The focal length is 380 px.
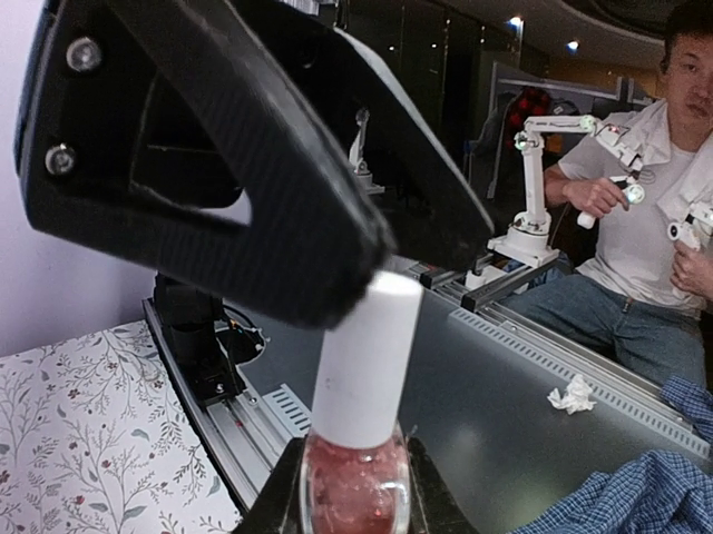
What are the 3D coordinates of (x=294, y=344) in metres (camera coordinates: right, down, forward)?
(-0.088, 0.126, 0.565)

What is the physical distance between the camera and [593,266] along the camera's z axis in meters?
0.874

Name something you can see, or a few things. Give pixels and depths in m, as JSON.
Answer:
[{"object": "small pink bottle", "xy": [353, 490], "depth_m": 0.062}, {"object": "crumpled tissue", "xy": [575, 394], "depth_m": 0.437}, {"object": "seated person", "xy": [652, 224], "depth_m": 0.673}]

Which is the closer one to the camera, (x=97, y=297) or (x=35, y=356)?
(x=35, y=356)

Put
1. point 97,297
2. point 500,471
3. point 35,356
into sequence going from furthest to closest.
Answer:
point 97,297 > point 35,356 > point 500,471

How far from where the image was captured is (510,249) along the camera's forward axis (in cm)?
88.0

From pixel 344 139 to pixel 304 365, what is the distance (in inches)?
17.85

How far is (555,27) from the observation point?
3765 mm

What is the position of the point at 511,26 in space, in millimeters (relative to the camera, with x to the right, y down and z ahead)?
(2087, -3096, 4026)

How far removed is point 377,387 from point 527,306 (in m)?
0.806

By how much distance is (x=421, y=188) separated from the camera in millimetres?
95

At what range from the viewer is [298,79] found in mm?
106

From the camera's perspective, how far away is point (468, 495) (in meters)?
0.332

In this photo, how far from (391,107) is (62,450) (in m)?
0.492

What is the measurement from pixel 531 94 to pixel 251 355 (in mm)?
1387

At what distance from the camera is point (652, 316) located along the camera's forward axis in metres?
0.715

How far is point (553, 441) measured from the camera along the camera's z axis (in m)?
0.396

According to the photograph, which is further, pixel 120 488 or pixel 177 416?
pixel 177 416
